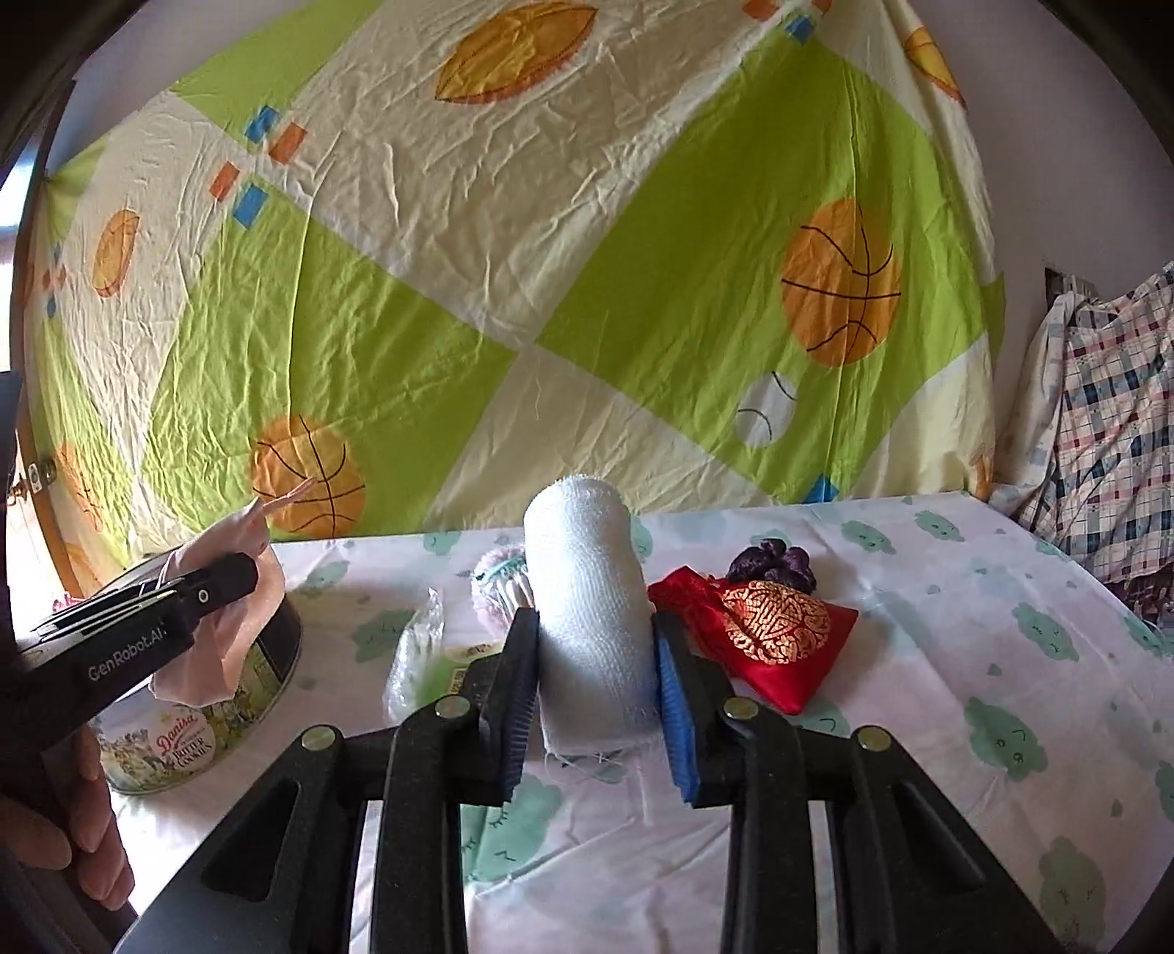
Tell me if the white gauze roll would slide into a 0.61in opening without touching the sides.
No
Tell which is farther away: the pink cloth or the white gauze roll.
pink cloth
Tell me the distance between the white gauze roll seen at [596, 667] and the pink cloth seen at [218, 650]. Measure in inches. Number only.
6.6
